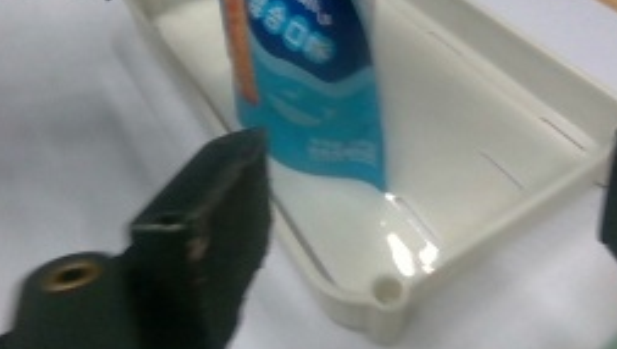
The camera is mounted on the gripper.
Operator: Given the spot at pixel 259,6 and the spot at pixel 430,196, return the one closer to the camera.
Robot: the spot at pixel 259,6
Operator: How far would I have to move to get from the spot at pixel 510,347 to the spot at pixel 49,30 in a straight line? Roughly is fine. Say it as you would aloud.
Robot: thirty-nine centimetres
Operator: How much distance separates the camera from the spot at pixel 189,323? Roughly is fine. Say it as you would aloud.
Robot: seven centimetres
